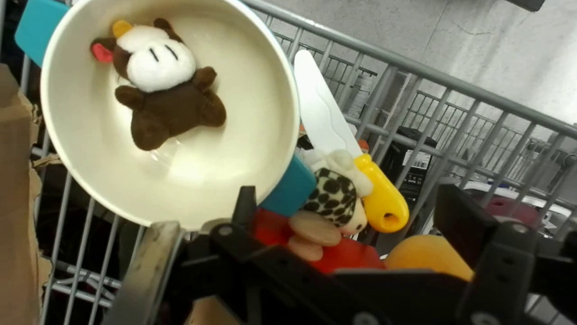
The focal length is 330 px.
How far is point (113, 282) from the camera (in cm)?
30.0
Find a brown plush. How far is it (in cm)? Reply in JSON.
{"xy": [175, 110], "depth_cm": 18.7}
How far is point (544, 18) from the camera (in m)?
0.850
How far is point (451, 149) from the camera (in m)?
0.219
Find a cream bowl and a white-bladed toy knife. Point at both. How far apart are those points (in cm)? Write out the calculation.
Cream bowl: at (253, 148), depth ≈ 21.1 cm
White-bladed toy knife: at (322, 101), depth ≈ 21.1 cm
Difference in the image plane ≈ 5.4 cm
Depth difference = 21.1 − 21.1 = 0.0 cm
Total distance = √(difference in the image plane² + depth difference²) = √(5.4² + 0.0²) = 5.4 cm
